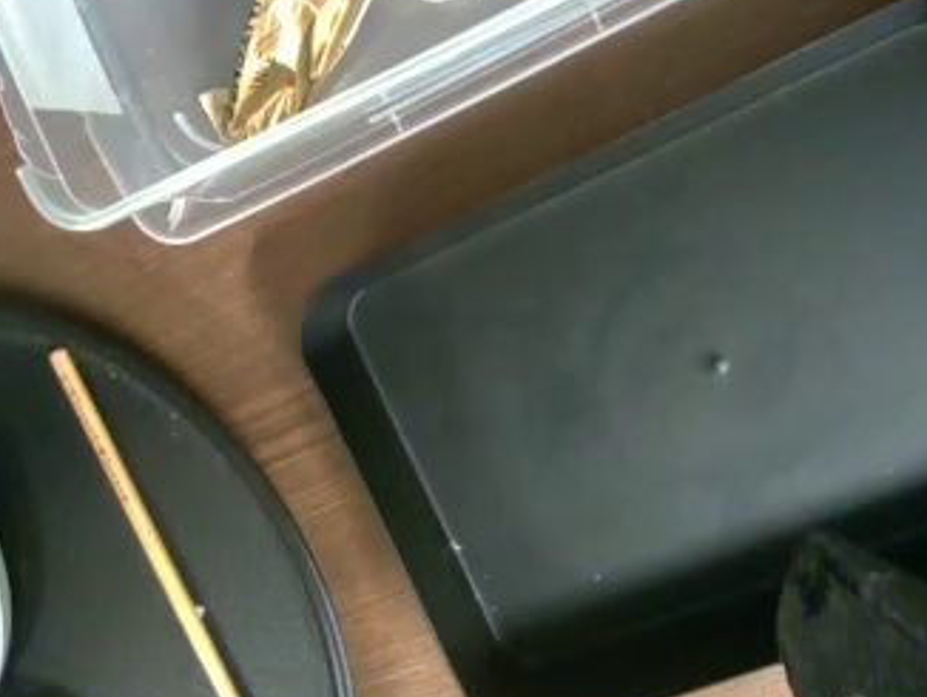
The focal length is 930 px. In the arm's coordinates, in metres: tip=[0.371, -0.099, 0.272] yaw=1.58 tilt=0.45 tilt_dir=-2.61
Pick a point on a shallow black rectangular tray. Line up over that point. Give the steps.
Shallow black rectangular tray: pixel (837, 314)
Spot straight below the gripper: (508, 302)
Error right in the image ≈ 0.119 m
Error up in the image ≈ -0.001 m
Image right, in the arm's axes = (cos(yaw), sin(yaw)) = (cos(1.58), sin(1.58)) = (-0.009, 1.000)
Image up, in the arm's axes = (-sin(yaw), cos(yaw)) = (-1.000, -0.009)
Move = error right * image right + error up * image up = 0.119 * (-0.009, 1.000) + (-0.001) * (-1.000, -0.009) = (0.000, 0.119) m
New position = tip + move = (0.371, -0.099) + (0.000, 0.119) = (0.371, 0.020) m
Distance to move = sqrt(0.000^2 + 0.119^2) = 0.119 m
Lined up before the move (within 0.02 m)? 0.119 >= 0.02, so no
